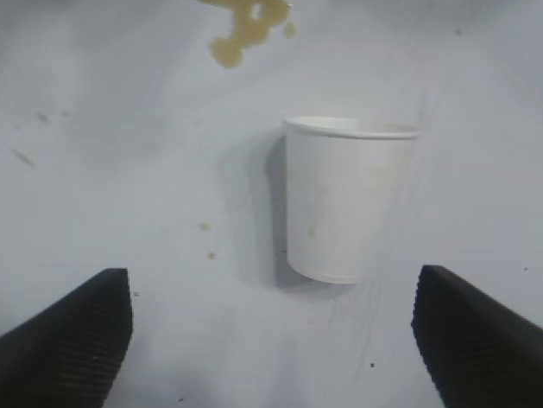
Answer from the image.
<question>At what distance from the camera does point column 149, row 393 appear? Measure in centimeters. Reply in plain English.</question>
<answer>The depth at point column 149, row 393 is 28.6 centimeters.</answer>
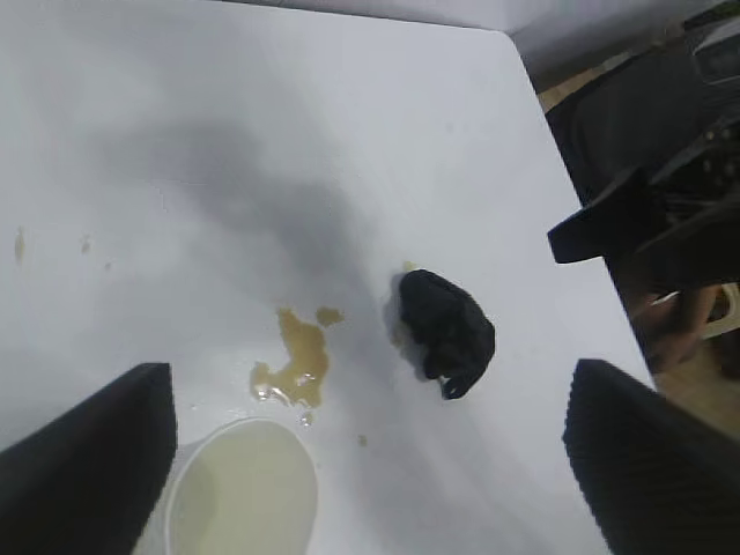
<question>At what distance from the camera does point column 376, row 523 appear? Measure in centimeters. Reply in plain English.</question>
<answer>The depth at point column 376, row 523 is 37.8 centimeters.</answer>
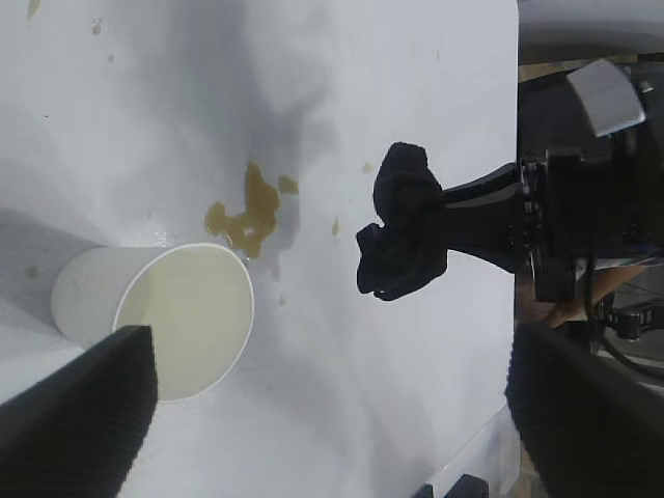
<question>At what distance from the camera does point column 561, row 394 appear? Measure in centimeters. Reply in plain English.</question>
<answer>The depth at point column 561, row 394 is 9.0 centimeters.</answer>
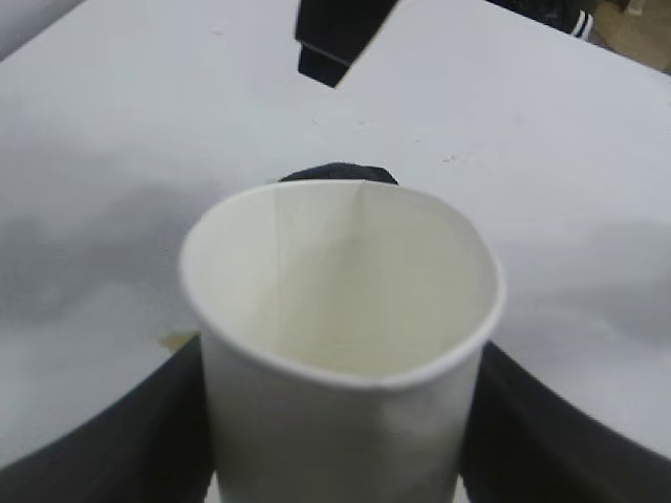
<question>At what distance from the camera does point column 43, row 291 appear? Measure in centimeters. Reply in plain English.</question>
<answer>The depth at point column 43, row 291 is 30.1 centimeters.</answer>
